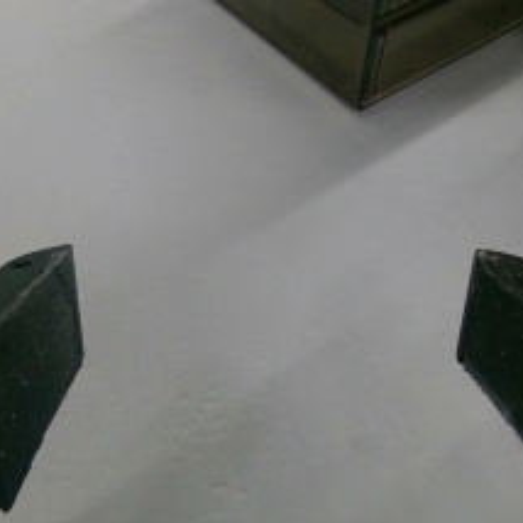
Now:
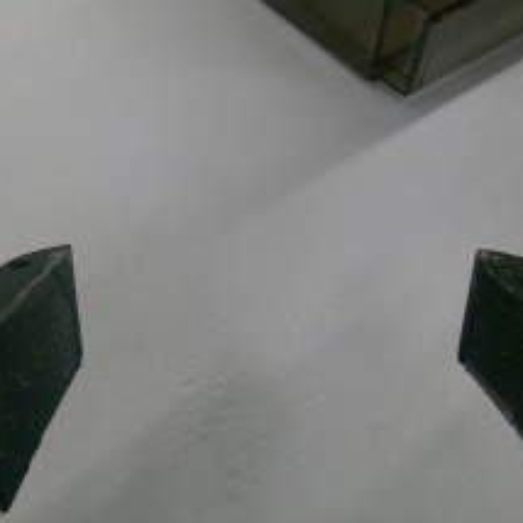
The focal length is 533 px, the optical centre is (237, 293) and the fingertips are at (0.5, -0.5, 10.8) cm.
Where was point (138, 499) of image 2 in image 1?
[132, 506]
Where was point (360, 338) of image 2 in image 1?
[344, 355]
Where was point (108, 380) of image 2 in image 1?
[106, 393]
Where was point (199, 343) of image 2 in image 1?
[192, 359]
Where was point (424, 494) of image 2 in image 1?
[403, 504]
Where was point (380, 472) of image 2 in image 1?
[361, 483]
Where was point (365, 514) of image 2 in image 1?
[347, 522]
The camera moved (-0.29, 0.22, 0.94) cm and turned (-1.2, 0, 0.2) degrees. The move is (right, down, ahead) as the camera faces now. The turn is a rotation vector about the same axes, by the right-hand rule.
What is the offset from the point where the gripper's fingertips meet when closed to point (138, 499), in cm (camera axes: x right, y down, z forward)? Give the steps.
In image 1: (132, 506)
Lens distortion: small
Corrected for the turn = (132, 506) rotated by (1.2, 0, -0.2) degrees = (134, 494)
Parallax in y = 494 - 499 = -5 px, too small to triangulate
Depth: about 13.1 cm
Right of the camera = (x - centre x) * depth / focal length = (138 - 237) * 13.1 / 533 = -2.4 cm
Down from the camera = (y - centre y) * depth / focal length = (499 - 293) * 13.1 / 533 = 5.1 cm
From the fingertips = (right, down, depth) - fingertips = (-2.4, 5.1, 13.1) - (0.5, -0.5, 10.8) = (-2.9, 5.6, 2.3) cm
Between the fingers? no
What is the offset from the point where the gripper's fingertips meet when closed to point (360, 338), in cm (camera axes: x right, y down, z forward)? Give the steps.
In image 1: (344, 355)
Lens distortion: small
Corrected for the turn = (344, 355) rotated by (1.2, 0, -0.2) degrees = (344, 343)
Parallax in x = 344 - 360 = -16 px
Pixels from centre = 344 - 237 = 107 px
Depth = (focal length * move right - pixels from centre * move ahead) / parallax = (533 * (-0.29) - 107 * 0.94) / (-16) = (-154.57 - 100.58) / (-16) = -255.15 / (-16) = 15.9 cm
Right of the camera = (x - centre x) * depth / focal length = (360 - 237) * 15.9 / 533 = 3.7 cm
Down from the camera = (y - centre y) * depth / focal length = (338 - 293) * 15.9 / 533 = 1.3 cm
From the fingertips = (right, down, depth) - fingertips = (3.7, 1.3, 15.9) - (0.5, -0.5, 10.8) = (3.2, 1.8, 5.1) cm
Between the fingers? no
